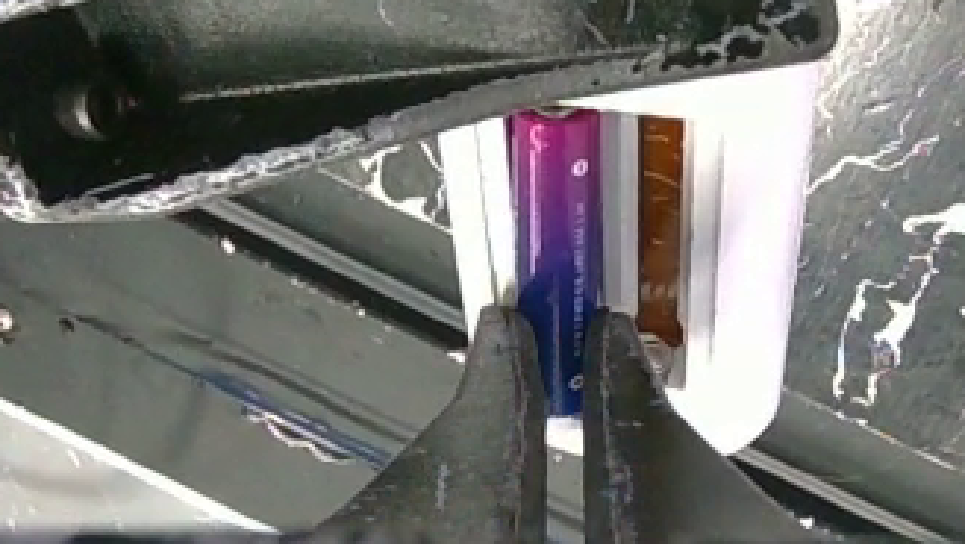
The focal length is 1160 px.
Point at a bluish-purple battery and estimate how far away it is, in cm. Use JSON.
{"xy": [551, 142], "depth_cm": 12.9}
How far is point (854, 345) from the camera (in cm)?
34.6
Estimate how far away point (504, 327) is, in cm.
13.3
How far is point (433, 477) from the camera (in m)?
0.090
